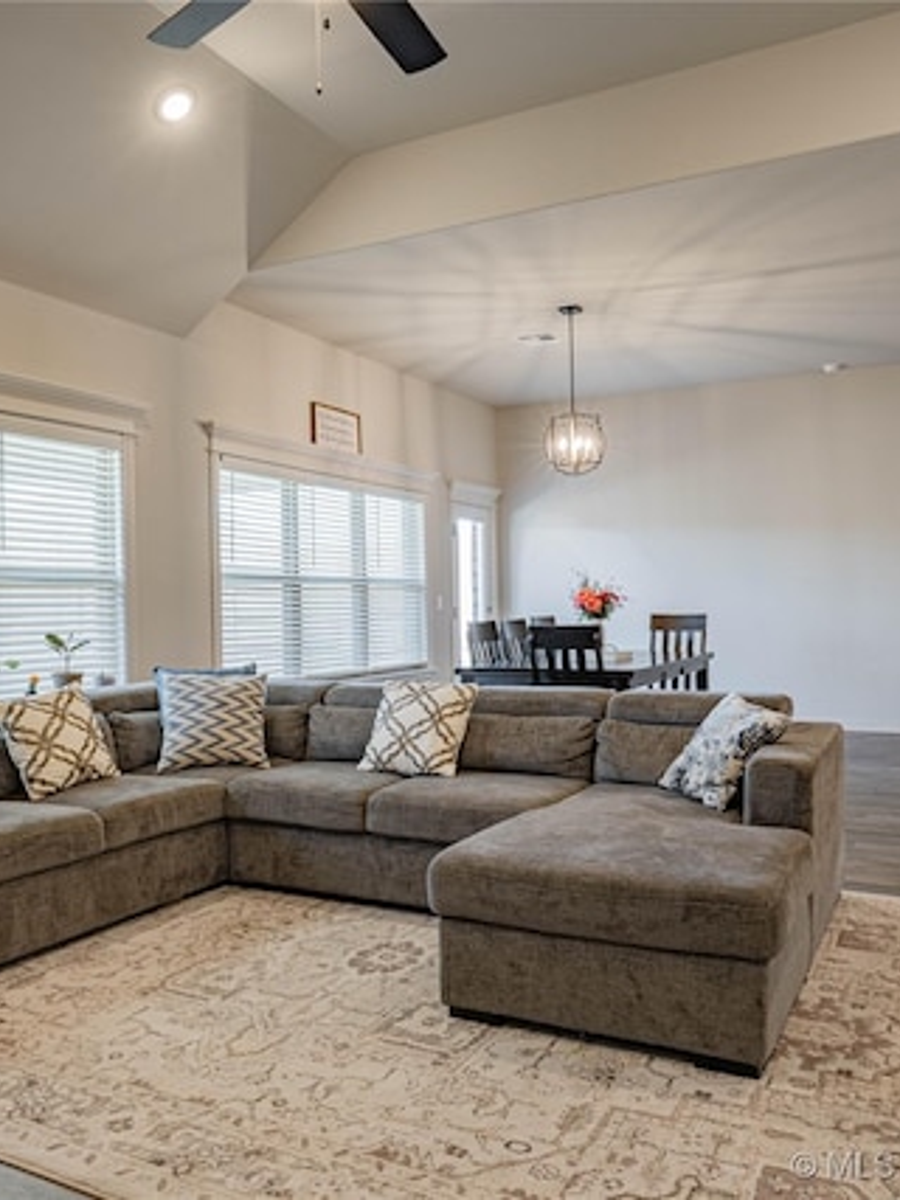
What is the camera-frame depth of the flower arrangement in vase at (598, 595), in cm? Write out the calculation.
Edge pixels: (574, 589), (622, 606)
Actual size across the view ≈ 29.0 cm
Size in the image = √((622 − 574)² + (606 − 589)²) = 51 px
Focal length ≈ 970 px
Distance from the camera = focal length × actual size ÷ size in the image = 970 × 29.0 ÷ 51 = 551.6 cm
